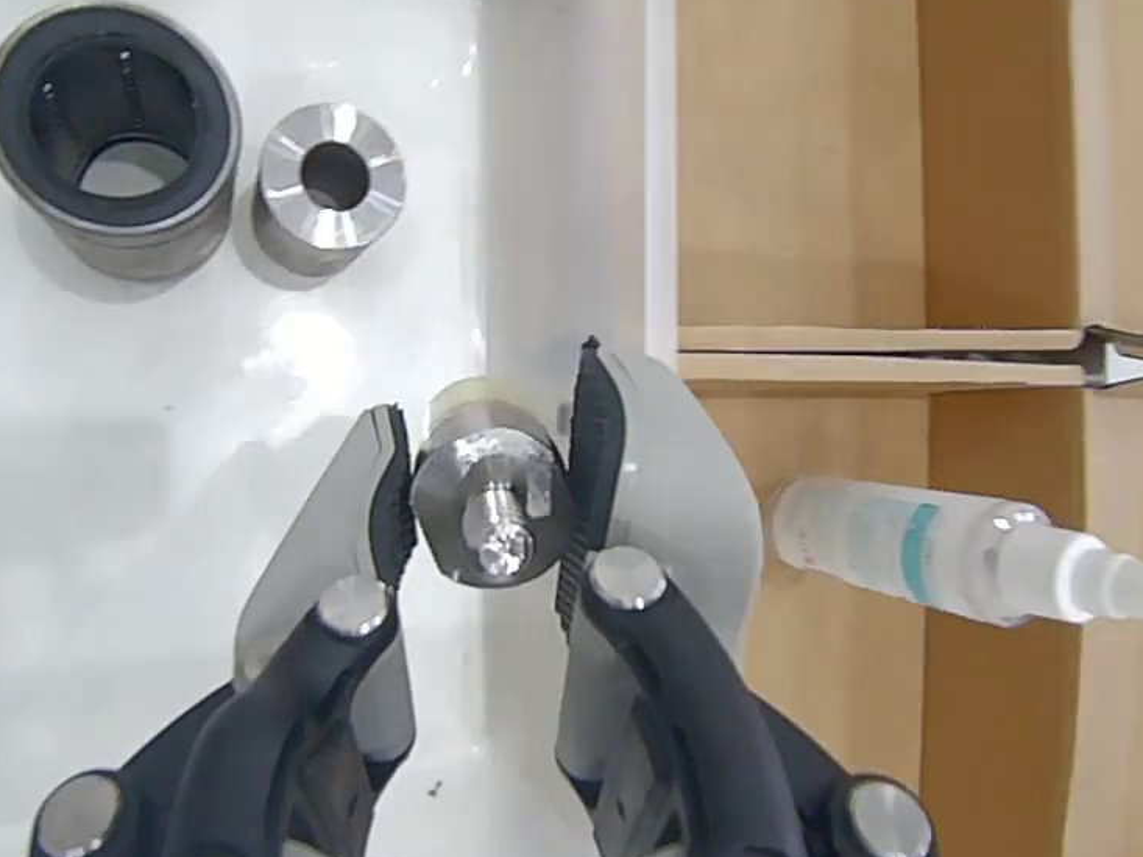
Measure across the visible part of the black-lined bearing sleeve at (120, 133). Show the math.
Physical size ≈ 5.1 cm
Endpoints: (44, 217), (200, 47)
Size in the image = √((200 − 44)² + (217 − 47)²) = 231 px
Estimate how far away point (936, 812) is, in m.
0.342
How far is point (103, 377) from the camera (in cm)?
22.2
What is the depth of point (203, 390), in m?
0.233
